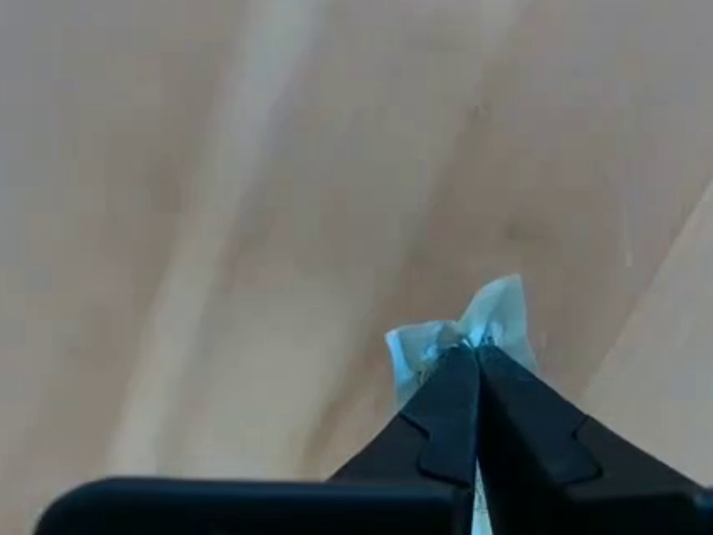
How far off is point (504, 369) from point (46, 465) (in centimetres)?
11.2

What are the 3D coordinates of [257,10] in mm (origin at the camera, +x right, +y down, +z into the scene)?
(-18, -48, 103)

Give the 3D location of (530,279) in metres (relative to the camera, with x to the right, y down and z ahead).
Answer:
(0.037, 0.002, 0.111)

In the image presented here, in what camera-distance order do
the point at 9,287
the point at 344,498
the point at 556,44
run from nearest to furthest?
the point at 344,498, the point at 556,44, the point at 9,287

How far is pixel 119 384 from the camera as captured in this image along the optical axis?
0.414 feet

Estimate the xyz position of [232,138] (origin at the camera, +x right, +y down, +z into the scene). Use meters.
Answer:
(-0.024, -0.025, 0.110)

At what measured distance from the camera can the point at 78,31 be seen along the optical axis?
10.8 cm

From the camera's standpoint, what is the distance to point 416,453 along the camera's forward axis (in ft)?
0.204

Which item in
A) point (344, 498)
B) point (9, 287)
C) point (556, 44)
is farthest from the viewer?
point (9, 287)

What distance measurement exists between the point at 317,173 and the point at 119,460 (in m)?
0.083

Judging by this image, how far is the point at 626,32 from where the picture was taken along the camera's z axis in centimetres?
9.7

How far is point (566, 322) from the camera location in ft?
0.368

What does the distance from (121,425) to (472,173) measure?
0.318 ft

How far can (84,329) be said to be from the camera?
0.123m

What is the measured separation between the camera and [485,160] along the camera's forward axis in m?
0.106

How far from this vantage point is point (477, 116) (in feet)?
0.340

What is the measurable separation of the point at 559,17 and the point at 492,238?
0.142 ft

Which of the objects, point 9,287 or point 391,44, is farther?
point 9,287

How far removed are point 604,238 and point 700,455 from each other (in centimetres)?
5.8

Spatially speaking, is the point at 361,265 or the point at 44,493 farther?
the point at 44,493

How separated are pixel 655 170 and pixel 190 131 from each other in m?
0.092

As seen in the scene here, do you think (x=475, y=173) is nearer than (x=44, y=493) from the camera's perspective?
Yes

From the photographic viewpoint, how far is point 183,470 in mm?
130
